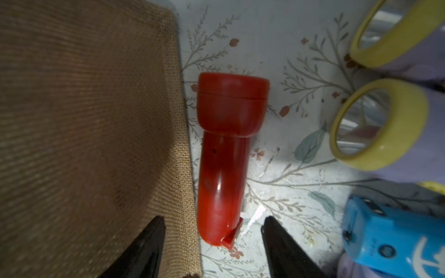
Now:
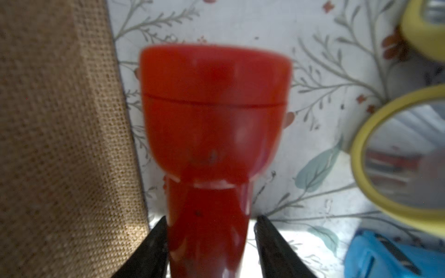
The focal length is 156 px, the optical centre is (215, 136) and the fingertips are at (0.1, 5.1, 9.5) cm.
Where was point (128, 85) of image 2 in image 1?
[188, 94]
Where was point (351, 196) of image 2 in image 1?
[340, 167]
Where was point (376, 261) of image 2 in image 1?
[357, 213]
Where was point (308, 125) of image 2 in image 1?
[300, 114]
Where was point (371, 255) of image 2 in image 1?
[355, 210]
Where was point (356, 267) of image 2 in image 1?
[347, 224]
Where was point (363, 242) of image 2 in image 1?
[352, 203]
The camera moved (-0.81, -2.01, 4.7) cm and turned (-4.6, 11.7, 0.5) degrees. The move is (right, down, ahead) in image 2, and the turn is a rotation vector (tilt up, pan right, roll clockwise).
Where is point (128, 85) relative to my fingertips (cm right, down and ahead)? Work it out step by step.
In image 1: (188, 94)
Lens distortion: small
Corrected for the turn = (188, 94) rotated by (4.6, -11.7, -0.5) degrees = (152, 78)
Disparity in x = 152 - 128 = 24 px
Pixels from centre = 152 - 215 = -63 px
Depth = (focal length * move right - pixels from centre * move ahead) / disparity = (156 * (-0.81) - (-63) * 4.7) / 24 = (-126.36 - (-296.1)) / 24 = 169.74 / 24 = 7.1 cm
Right of the camera: about -3.9 cm
Down from the camera: about -2.1 cm
Offset = (right, down, depth) - fingertips = (-3.9, -2.1, 7.1) - (0.1, 5.1, 9.5) = (-4.0, -7.2, -2.4) cm
Between the fingers? no
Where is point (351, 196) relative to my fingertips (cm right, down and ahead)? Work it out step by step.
In image 1: (340, 167)
Lens distortion: small
Corrected for the turn = (340, 167) rotated by (4.6, -11.7, -0.5) degrees = (294, 150)
Disparity in x = 294 - 351 = -57 px
Pixels from centre = 294 - 215 = 79 px
Depth = (focal length * move right - pixels from centre * move ahead) / disparity = (156 * (-0.81) - 79 * 4.7) / (-57) = (-126.36 - 371.3) / (-57) = -497.66 / (-57) = 8.7 cm
Right of the camera: about 7.6 cm
Down from the camera: about 3.1 cm
Offset = (right, down, depth) - fingertips = (7.6, 3.1, 8.7) - (0.1, 5.1, 9.5) = (7.5, -2.0, -0.8) cm
Between the fingers? no
